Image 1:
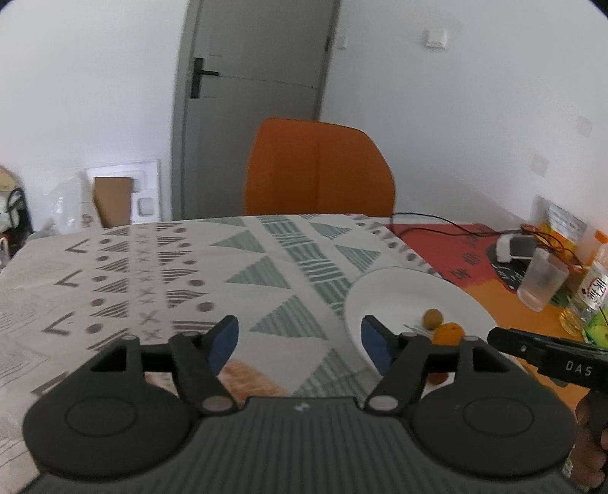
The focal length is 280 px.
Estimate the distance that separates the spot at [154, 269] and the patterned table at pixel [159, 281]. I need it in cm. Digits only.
3
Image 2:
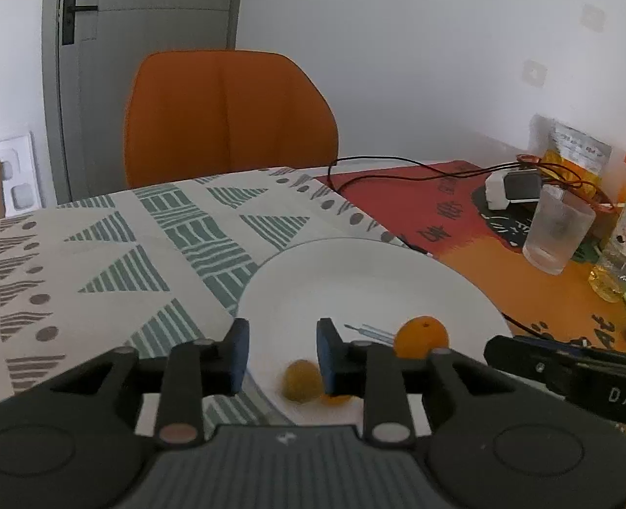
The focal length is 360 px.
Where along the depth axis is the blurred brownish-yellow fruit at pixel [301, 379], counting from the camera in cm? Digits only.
20
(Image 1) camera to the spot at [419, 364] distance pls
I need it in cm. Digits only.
8
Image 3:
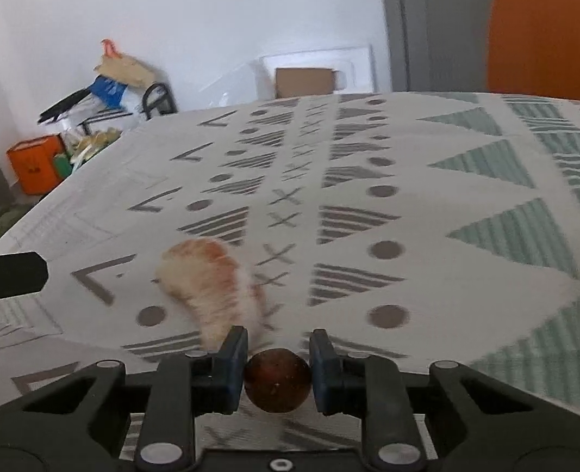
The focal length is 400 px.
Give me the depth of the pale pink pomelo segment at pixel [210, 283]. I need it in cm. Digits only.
20
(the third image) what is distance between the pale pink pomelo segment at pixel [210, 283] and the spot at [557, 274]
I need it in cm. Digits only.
18
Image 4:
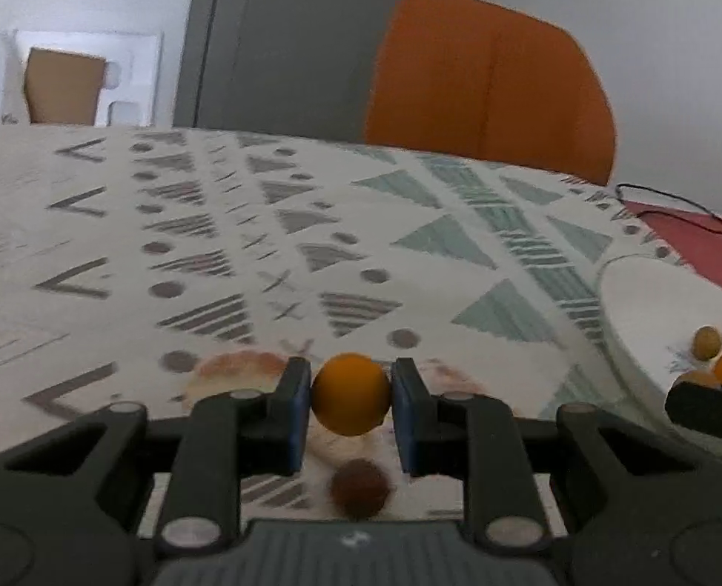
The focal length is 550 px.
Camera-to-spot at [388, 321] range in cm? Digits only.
32
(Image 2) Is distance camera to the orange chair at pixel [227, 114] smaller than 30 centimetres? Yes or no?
No.
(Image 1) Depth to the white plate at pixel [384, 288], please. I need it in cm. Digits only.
34
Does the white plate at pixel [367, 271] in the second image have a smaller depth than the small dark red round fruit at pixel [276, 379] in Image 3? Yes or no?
No.
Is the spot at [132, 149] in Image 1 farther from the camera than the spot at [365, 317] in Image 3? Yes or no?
Yes.
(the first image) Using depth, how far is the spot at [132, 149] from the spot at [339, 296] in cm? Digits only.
150
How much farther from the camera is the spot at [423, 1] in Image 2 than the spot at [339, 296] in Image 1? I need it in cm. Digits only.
39
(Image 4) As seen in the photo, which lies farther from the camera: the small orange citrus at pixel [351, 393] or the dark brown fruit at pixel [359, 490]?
dark brown fruit
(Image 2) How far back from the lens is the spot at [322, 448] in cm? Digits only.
6
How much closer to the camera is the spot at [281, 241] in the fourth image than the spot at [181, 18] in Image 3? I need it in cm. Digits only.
121
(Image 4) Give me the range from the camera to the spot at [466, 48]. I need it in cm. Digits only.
78
